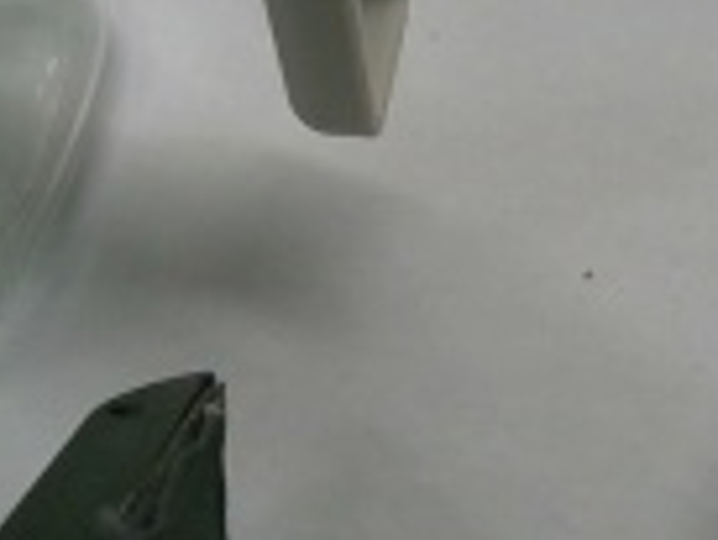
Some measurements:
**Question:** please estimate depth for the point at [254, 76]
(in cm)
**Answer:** Approximately 15.0 cm.

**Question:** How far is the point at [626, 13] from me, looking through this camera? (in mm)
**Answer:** Estimated at 153 mm.

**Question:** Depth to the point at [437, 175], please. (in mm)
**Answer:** Approximately 138 mm.

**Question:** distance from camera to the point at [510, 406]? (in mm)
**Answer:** The depth is 118 mm.

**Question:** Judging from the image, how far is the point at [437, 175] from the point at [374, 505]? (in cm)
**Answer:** That's roughly 4.4 cm.

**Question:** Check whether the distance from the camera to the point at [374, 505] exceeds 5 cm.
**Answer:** yes

